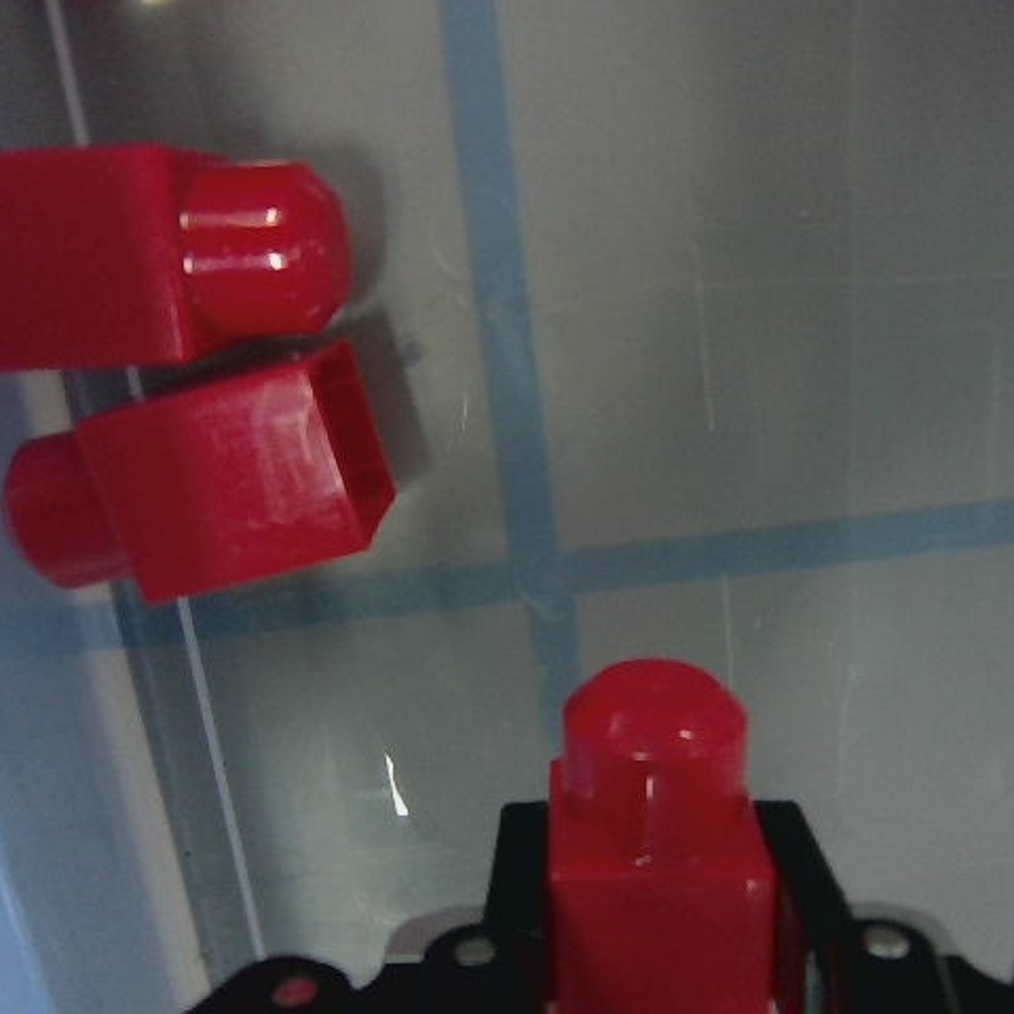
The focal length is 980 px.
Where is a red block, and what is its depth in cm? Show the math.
Position in the image: (129, 254)
Edges: (121, 147), (133, 365)
Size in pixels = sqrt((133 - 121)^2 + (365 - 147)^2) = 218 px
Real size ≈ 3.1 cm
Depth = focal length * real size / size in pixels = 980 * 3.1 / 218 = 13.9 cm
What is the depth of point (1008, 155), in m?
0.18
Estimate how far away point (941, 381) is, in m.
0.19
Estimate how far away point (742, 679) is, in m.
0.21
